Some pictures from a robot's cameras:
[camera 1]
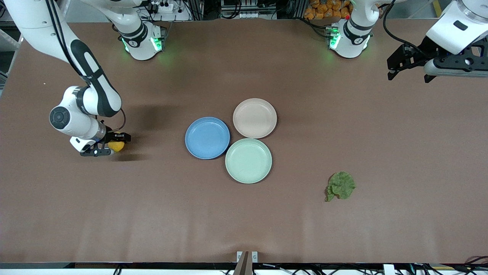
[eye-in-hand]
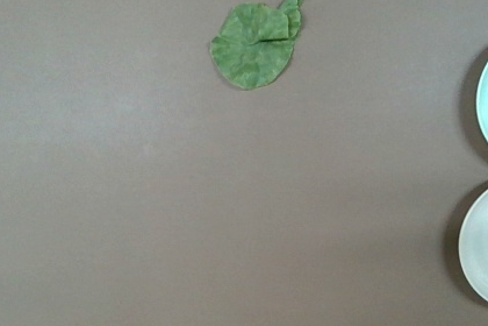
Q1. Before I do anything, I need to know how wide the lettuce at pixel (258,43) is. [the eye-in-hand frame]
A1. 12.0cm.

